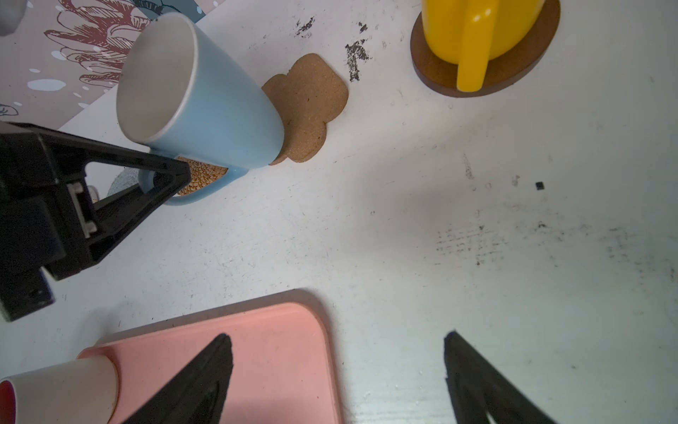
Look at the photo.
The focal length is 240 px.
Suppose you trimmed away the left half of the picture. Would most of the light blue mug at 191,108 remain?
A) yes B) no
B
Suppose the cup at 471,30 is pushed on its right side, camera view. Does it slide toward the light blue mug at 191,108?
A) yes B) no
A
